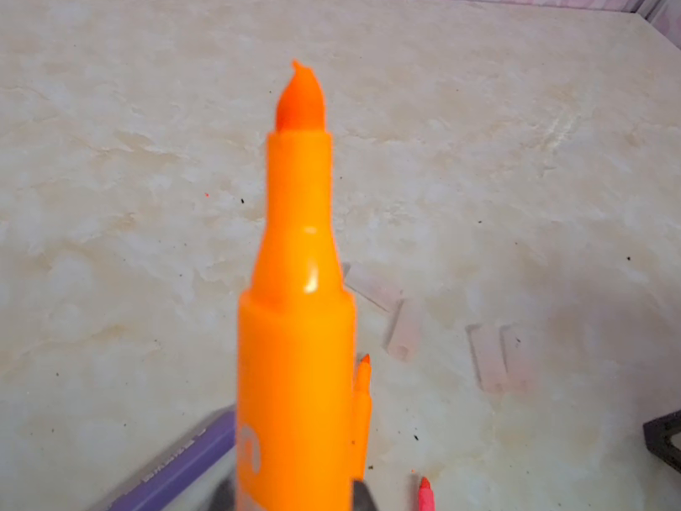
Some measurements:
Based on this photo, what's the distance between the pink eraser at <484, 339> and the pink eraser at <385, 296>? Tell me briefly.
Close to 67 mm.
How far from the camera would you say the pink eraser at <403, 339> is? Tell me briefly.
Around 343 mm.
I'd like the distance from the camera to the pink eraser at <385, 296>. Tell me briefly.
Roughly 363 mm from the viewpoint.
